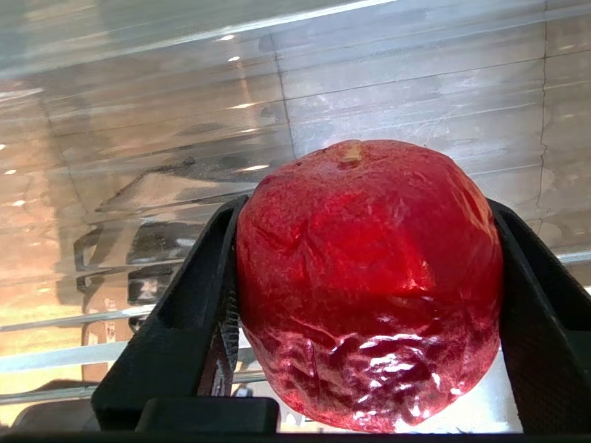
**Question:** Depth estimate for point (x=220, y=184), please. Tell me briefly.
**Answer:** 106.0 cm or so.

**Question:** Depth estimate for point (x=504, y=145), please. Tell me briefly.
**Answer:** 90.7 cm or so.

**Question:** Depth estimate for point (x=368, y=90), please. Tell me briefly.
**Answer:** 91.1 cm or so.

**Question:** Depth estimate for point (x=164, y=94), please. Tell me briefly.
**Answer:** 99.0 cm or so.

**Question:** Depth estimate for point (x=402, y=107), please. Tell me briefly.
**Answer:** 91.4 cm or so.

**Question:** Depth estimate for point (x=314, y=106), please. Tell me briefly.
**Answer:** 94.3 cm or so.

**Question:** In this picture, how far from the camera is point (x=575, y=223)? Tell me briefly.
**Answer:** Close to 94.5 cm.

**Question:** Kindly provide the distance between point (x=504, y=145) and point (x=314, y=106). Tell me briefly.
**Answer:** Estimated: 46.1 cm.

